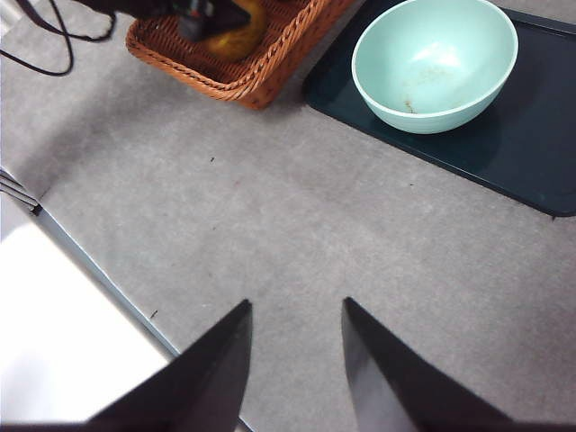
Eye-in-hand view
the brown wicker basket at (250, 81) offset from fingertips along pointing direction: 265 mm.
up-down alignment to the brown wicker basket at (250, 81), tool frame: Up 53 mm.
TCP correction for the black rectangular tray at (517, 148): Right 173 mm, then up 5 mm.
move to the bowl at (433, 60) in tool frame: Right 124 mm, then up 69 mm, then forward 289 mm.
